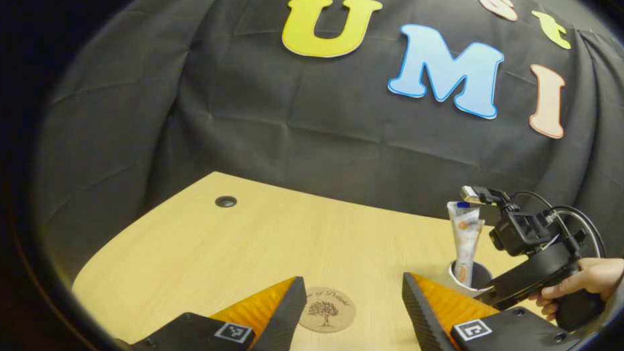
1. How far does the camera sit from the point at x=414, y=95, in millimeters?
634
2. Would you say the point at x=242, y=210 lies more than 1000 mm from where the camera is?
No
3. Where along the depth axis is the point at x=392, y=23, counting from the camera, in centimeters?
56.5
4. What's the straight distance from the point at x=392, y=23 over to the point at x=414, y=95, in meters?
0.354
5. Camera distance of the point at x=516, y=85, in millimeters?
477
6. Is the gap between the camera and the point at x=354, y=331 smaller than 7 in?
No
